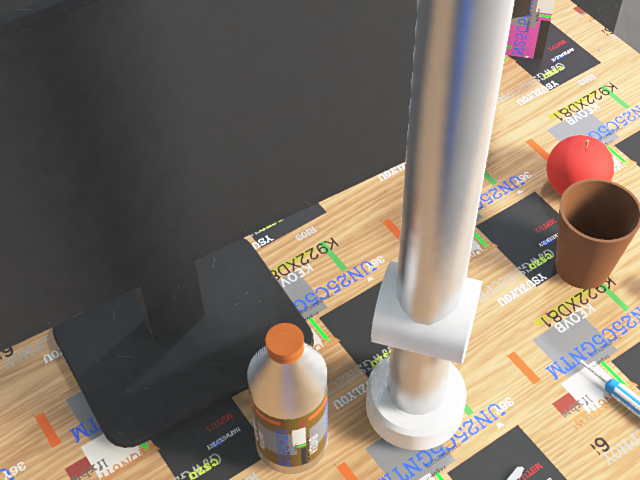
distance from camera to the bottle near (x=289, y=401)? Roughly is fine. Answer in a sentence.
The range from the camera to the bottle near (x=289, y=401) is 827 mm.
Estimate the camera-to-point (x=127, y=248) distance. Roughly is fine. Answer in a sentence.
From the lens, point (x=127, y=248) is about 867 mm away.
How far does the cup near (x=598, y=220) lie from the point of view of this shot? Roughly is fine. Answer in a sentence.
The cup near (x=598, y=220) is at a depth of 1045 mm.
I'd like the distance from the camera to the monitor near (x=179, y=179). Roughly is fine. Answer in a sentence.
The distance between the lens and the monitor near (x=179, y=179) is 840 mm.
